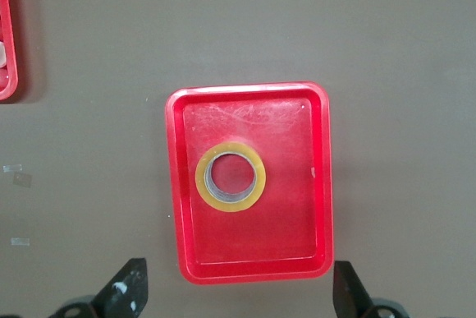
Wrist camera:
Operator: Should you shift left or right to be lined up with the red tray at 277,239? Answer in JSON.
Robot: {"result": "right"}
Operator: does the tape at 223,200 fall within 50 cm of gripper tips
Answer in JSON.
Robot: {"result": true}
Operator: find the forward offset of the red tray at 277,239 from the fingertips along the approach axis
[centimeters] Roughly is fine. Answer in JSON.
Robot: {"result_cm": 39}
